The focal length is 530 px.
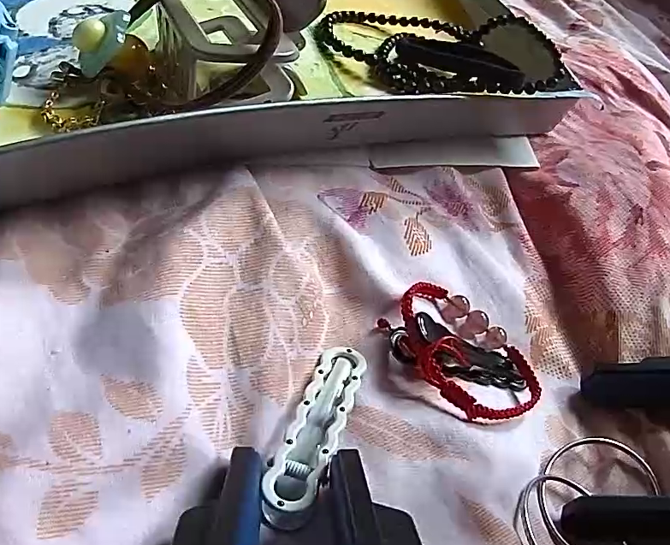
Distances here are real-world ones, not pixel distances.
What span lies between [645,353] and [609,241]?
54mm

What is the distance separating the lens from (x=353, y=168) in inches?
7.78

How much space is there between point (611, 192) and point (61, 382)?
0.24 m

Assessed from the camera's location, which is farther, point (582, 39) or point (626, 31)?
point (626, 31)

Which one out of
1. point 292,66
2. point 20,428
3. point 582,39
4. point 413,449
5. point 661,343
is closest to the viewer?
point 20,428

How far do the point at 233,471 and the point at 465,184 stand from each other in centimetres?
17.0

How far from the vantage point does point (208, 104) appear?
0.495ft

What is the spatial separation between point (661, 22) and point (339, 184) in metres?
0.88

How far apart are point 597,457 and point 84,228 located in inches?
6.78

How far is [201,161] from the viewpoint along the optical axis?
0.15m

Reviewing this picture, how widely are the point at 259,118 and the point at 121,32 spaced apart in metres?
0.06

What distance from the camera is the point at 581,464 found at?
146mm

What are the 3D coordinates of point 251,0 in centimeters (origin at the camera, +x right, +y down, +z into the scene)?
(-2.8, -9.8, 17.0)

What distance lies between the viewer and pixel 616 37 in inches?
20.81

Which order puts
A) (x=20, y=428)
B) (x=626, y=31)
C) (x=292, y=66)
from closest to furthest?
1. (x=20, y=428)
2. (x=292, y=66)
3. (x=626, y=31)

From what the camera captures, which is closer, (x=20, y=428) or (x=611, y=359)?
(x=20, y=428)

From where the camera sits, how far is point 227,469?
10.7 cm

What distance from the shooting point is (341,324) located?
0.499 ft

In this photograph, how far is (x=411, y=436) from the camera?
0.13 meters

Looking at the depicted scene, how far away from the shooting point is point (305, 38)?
228mm

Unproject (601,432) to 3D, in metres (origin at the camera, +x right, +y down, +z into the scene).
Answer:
(0.091, 0.051, 0.157)

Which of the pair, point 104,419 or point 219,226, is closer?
point 104,419

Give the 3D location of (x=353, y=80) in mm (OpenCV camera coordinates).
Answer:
(9, -83, 218)
